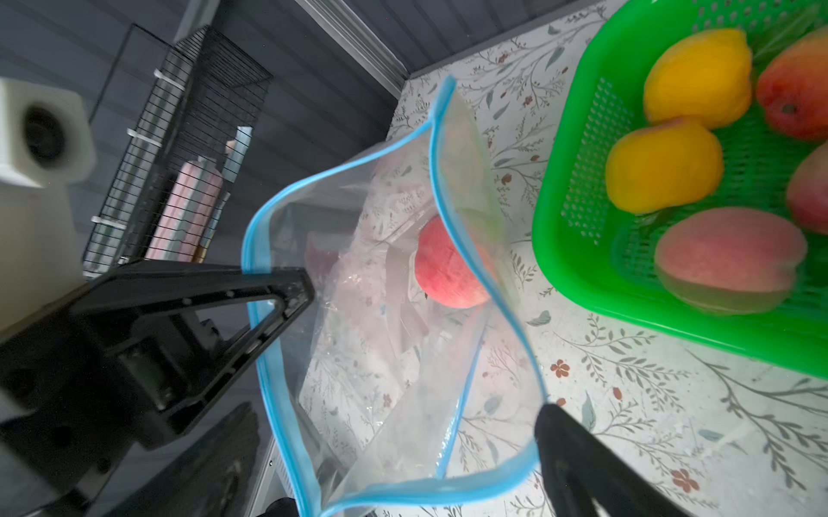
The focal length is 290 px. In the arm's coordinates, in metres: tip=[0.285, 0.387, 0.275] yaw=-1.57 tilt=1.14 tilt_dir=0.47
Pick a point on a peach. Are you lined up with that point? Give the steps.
Peach: at (729, 257)
Going straight down, the gripper lands at: (604, 419)
Gap right in the image ≈ 0.109 m
Gap up in the image ≈ 0.086 m
Image right, in the arm's axes = (cos(yaw), sin(yaw)) = (cos(-1.57), sin(-1.57)) = (0.001, -1.000)
Image up, in the arm's axes = (-sin(yaw), cos(yaw)) = (1.000, 0.001)
Move = gap right × image right + gap up × image up = 0.109 × (0.001, -1.000) + 0.086 × (1.000, 0.001) = (0.086, -0.109) m
Goal = tip + move = (0.285, 0.387) + (0.086, -0.109) = (0.371, 0.278) m
Distance to move = √(0.086² + (-0.109)²) = 0.139 m
Lined up (within 0.02 m)? 0.139 ≥ 0.02, so no
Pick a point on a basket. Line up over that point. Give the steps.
Basket: at (593, 248)
Going straight down, the gripper lands at: (604, 419)
Gap right in the image ≈ 0.036 m (as if seen from straight overhead; perspective puts the point's pixel left of the landing spot)
Gap up in the image ≈ 0.136 m
Image right, in the arm's axes = (cos(yaw), sin(yaw)) = (cos(-1.57), sin(-1.57)) = (0.001, -1.000)
Image up, in the arm's axes = (-sin(yaw), cos(yaw)) = (1.000, 0.001)
Move = gap right × image right + gap up × image up = 0.036 × (0.001, -1.000) + 0.136 × (1.000, 0.001) = (0.136, -0.036) m
Goal = tip + move = (0.285, 0.387) + (0.136, -0.036) = (0.421, 0.351) m
Distance to move = √(0.136² + (-0.036)²) = 0.141 m
Lined up already (within 0.02 m)? 0.141 ≥ 0.02, so no
